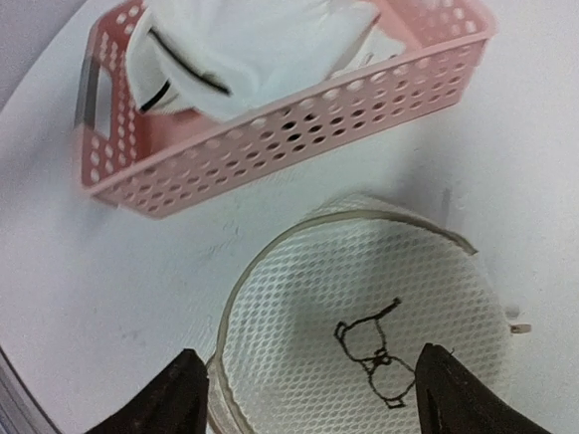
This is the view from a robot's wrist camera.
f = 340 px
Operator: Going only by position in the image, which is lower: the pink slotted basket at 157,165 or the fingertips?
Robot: In the image, the fingertips appear lower than the pink slotted basket at 157,165.
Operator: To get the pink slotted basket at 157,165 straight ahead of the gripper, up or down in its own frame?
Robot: Shift up.
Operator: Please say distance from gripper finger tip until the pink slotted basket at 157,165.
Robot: 5.9in from the fingertips.
